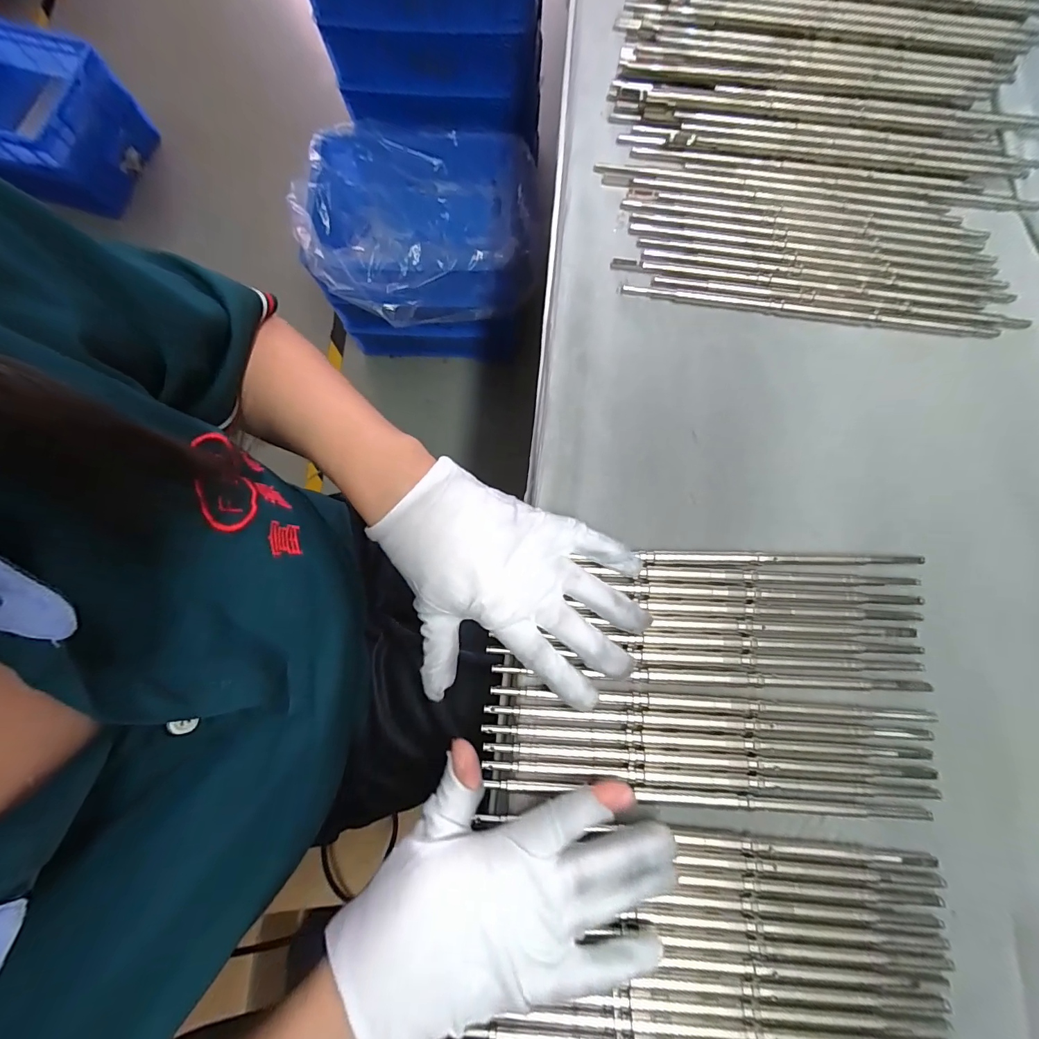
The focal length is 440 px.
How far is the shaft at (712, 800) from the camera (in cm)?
25.6
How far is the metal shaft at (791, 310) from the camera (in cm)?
31.2
